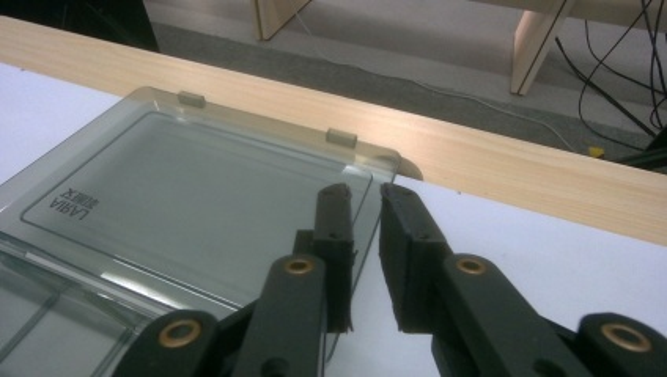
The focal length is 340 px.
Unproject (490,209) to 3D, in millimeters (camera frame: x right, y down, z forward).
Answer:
(102, 14, 221)

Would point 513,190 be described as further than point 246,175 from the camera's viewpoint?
Yes

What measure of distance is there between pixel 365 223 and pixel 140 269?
0.429 feet

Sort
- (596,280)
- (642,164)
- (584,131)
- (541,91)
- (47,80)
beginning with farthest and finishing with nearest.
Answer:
1. (541,91)
2. (584,131)
3. (642,164)
4. (47,80)
5. (596,280)

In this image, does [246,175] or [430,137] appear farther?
[430,137]

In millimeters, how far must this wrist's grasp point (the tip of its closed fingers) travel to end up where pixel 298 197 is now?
113

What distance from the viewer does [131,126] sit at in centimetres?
26.0

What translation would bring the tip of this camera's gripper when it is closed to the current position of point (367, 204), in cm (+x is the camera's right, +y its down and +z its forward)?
(1.3, 0.4, 10.7)

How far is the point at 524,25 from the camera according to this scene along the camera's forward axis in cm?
146.6

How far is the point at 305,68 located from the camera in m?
1.45

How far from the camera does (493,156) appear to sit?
11.04 inches

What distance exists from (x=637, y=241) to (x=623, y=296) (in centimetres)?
4.4

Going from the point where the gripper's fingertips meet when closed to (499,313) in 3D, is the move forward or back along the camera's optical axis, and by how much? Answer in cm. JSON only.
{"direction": "back", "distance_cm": 5.6}

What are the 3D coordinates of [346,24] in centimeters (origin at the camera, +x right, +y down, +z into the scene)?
(6.9, -82.0, 170.3)

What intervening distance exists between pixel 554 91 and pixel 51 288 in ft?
5.40

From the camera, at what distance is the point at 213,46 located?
5.102 ft

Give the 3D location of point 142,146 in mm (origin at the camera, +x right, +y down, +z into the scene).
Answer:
(-137, -30, 246)

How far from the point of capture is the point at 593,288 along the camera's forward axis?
0.19 metres

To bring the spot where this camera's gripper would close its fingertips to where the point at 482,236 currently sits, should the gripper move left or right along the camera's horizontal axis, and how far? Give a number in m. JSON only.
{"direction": "right", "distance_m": 0.082}

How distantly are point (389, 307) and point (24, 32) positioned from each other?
516mm

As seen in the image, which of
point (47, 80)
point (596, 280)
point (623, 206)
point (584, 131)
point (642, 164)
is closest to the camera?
point (596, 280)

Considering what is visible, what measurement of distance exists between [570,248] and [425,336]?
0.11 m

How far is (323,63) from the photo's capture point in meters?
1.48

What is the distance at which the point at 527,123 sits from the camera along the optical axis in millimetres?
1251

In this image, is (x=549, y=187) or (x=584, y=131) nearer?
(x=549, y=187)

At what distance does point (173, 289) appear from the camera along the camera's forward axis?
181 millimetres

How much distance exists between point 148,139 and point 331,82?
1216 mm
